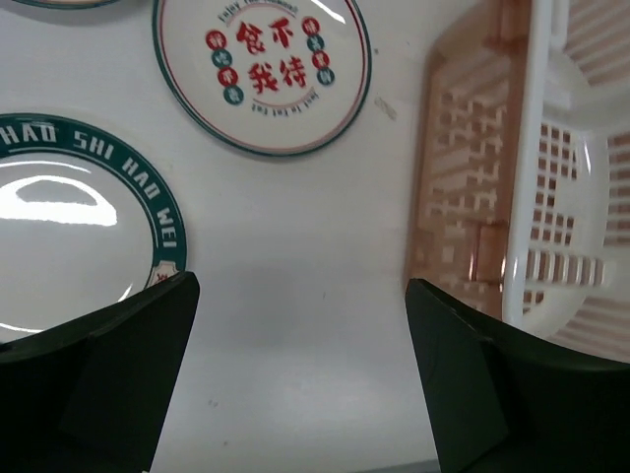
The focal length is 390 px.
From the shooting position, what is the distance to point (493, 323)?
3.75 inches

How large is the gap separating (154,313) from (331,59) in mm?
346

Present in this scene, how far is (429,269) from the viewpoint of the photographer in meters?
0.371

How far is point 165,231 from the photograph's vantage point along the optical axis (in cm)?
31.8

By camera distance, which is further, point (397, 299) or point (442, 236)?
point (397, 299)

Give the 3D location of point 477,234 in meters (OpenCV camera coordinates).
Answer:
(0.117, -0.004, 0.276)

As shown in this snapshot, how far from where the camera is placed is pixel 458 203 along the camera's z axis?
0.329m

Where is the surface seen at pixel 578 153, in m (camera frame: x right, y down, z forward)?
(0.351, -0.116, 0.510)

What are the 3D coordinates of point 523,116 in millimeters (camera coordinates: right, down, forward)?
(143, -84, 262)

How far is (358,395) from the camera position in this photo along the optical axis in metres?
0.400

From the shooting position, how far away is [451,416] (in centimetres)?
10.0

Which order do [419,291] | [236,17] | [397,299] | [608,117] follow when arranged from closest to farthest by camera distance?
[419,291], [236,17], [397,299], [608,117]

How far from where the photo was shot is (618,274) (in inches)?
18.18

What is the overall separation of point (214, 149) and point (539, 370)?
32.7 centimetres

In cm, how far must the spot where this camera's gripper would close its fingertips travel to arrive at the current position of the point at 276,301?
22.3

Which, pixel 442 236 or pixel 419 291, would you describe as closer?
pixel 419 291

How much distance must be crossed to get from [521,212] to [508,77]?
10.4cm

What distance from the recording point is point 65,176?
0.298m

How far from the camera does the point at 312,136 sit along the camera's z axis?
0.379m

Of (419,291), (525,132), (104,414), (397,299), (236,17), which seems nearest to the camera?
(104,414)

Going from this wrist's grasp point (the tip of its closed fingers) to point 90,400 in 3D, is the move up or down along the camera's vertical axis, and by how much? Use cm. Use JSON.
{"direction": "down", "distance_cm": 1.8}

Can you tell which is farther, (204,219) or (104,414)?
(204,219)

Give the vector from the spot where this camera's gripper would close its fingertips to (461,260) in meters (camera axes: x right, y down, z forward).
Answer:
(0.116, -0.001, 0.141)

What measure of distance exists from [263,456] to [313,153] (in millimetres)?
295

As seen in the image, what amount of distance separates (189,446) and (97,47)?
0.347 meters

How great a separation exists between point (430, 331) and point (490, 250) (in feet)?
0.569

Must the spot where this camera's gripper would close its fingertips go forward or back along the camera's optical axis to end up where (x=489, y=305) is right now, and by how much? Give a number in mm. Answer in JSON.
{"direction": "forward", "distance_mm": 125}
